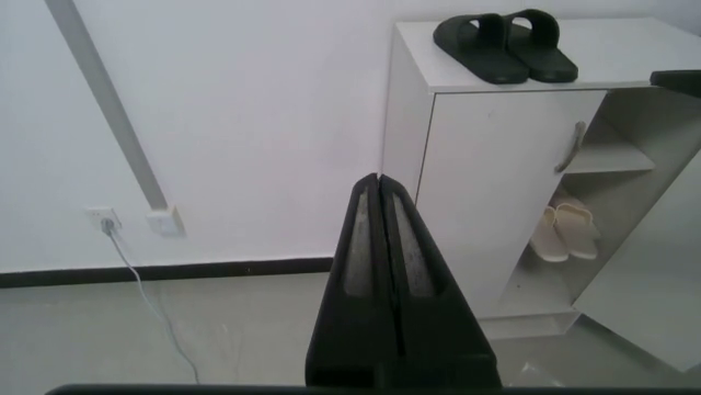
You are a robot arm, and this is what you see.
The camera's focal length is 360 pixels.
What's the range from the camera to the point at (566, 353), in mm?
1088
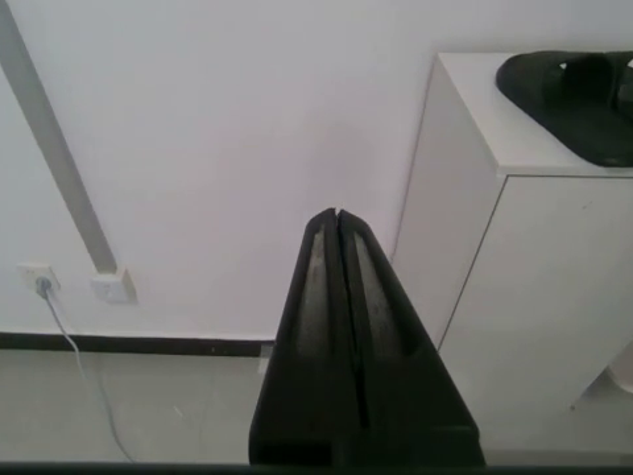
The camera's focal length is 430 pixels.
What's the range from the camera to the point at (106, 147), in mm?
722
